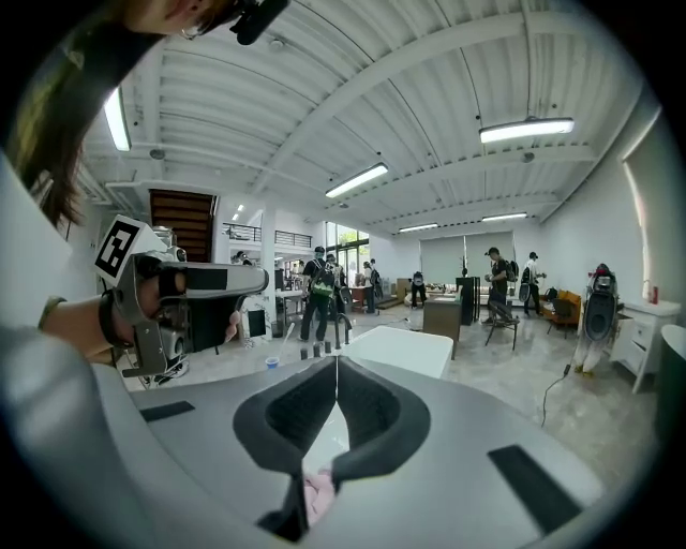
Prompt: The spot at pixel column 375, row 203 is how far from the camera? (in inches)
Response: ~142.3 inches

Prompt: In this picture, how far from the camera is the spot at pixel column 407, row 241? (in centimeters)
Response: ~505.2 centimeters

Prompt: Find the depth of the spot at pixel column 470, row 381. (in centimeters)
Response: ~118.2 centimeters

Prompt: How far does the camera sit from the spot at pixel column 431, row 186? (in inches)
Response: ~104.8 inches

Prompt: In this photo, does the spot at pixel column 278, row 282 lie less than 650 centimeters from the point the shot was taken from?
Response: yes

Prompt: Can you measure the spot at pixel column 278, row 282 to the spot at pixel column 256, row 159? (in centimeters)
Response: ~231.9 centimeters

